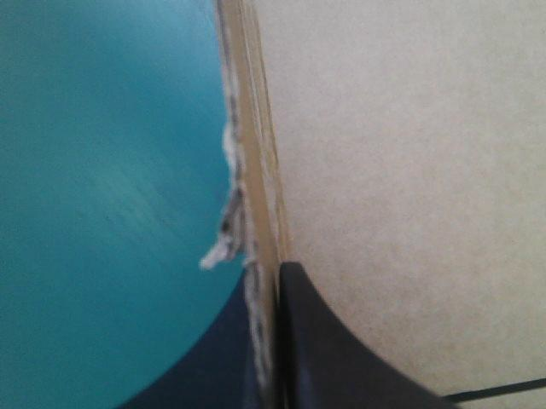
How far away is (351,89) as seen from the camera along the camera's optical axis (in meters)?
0.216

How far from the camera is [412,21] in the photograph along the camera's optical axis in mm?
206

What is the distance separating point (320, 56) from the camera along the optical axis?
0.722ft

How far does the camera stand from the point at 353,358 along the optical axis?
0.072 meters

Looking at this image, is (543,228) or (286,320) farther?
(543,228)

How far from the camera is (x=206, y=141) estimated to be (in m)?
0.244

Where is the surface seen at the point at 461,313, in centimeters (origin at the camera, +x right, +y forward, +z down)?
(9.1, 20.3, 6.2)

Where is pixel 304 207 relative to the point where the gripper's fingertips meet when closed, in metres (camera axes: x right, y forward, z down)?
(0.017, 0.106, -0.019)

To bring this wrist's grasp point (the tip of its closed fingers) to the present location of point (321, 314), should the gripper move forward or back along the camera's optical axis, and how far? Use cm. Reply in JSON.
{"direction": "back", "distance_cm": 3.3}

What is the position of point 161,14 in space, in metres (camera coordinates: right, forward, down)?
(-0.064, 0.251, -0.100)

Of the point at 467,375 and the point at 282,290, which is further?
the point at 467,375

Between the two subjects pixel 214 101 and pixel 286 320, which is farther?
pixel 214 101

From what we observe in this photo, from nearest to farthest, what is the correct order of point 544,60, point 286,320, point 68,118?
point 286,320
point 544,60
point 68,118

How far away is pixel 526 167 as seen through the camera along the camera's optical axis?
19.3 centimetres

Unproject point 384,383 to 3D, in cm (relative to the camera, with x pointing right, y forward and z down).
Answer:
(1.7, 6.3, 3.0)

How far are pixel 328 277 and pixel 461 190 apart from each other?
0.079 meters

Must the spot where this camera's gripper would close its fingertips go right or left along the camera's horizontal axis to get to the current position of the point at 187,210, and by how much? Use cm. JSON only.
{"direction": "left", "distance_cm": 5.0}

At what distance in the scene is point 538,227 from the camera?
0.632 ft

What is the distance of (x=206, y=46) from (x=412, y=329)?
188mm

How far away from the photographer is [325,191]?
222mm

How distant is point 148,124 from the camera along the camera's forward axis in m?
0.256

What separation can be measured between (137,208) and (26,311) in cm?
11.3

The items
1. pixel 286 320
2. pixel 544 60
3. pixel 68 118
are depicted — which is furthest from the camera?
pixel 68 118

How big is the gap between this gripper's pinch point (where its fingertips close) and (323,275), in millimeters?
109

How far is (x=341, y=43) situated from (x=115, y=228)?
0.571 ft

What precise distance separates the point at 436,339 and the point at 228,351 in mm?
165

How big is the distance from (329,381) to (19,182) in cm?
28.7
